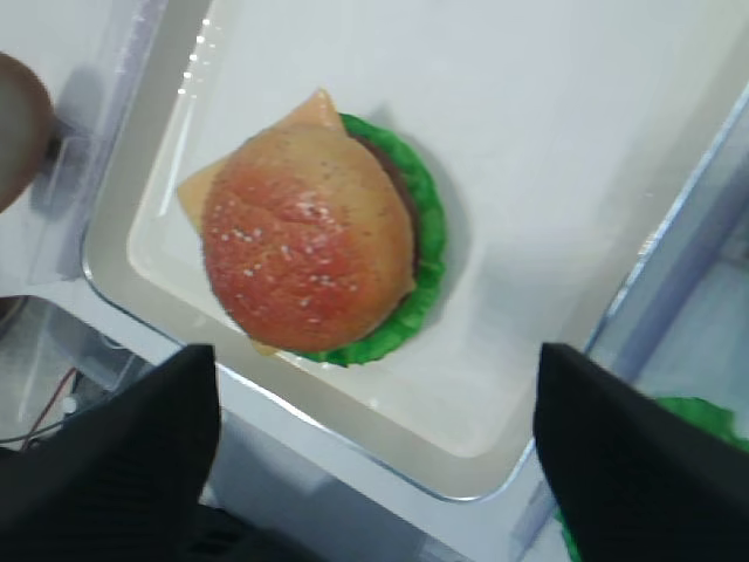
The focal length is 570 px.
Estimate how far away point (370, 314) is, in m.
0.220
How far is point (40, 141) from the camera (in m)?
0.322
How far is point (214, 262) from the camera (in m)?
0.233
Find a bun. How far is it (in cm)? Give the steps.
Location: (308, 228)
Edges: (243, 147), (367, 333)
Size in pixels = √((367 - 243)² + (333 - 147)²) = 224 px
True size ≈ 8.9 cm
Distance from the camera = focal length · true size / size in pixels = 570 · 8.9 / 224 = 22.6 cm
